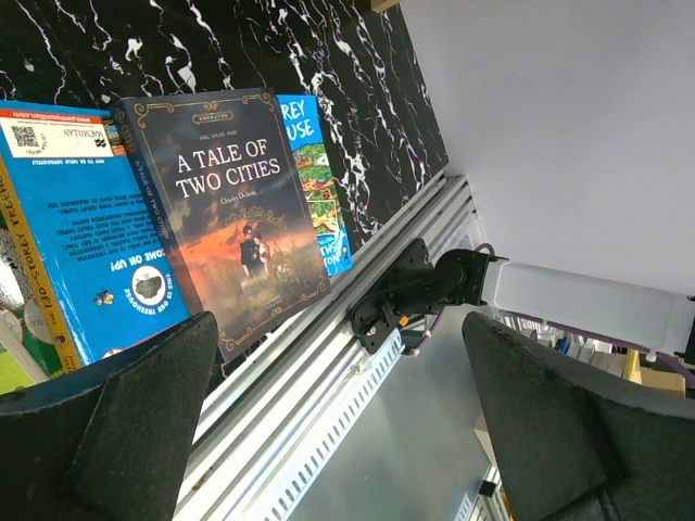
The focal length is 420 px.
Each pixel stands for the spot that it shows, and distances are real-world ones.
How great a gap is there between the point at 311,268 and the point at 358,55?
0.326 meters

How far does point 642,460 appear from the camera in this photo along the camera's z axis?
0.200 feet

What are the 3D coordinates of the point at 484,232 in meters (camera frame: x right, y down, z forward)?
(0.271, -0.063, 0.846)

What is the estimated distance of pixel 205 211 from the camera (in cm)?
33.9

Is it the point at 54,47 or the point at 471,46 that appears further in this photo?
the point at 471,46

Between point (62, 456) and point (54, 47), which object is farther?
point (54, 47)

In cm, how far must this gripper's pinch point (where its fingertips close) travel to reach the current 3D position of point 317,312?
35.3

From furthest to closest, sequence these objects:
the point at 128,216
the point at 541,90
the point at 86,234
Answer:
1. the point at 541,90
2. the point at 128,216
3. the point at 86,234

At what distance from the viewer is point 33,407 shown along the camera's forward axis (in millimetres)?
65

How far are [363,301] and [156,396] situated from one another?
0.445 meters

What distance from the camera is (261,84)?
17.47 inches

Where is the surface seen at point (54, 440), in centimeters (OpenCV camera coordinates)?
(-4.5, 2.7, 6.5)

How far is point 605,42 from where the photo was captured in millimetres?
571

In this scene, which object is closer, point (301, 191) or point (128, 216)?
point (128, 216)

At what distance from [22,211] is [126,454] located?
0.221 metres

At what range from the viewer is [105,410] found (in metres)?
0.078

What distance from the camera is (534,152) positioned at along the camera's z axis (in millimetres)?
705

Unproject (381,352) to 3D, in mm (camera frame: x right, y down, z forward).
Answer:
(44, 120, 579)

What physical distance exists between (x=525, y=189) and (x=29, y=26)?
2.323ft

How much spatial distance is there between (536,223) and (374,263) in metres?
0.377

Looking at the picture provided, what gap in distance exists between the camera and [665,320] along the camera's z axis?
378 mm

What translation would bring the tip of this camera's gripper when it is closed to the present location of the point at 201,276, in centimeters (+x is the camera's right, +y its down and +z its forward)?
(-11.4, -1.0, 18.2)

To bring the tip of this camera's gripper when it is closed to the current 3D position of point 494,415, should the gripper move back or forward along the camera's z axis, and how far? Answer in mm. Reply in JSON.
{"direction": "back", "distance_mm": 29}

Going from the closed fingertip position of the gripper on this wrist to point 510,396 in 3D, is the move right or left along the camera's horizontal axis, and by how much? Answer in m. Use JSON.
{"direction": "right", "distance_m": 0.043}

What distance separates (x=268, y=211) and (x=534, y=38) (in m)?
0.494

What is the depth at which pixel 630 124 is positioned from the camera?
0.612 m

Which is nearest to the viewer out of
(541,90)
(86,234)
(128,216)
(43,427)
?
(43,427)
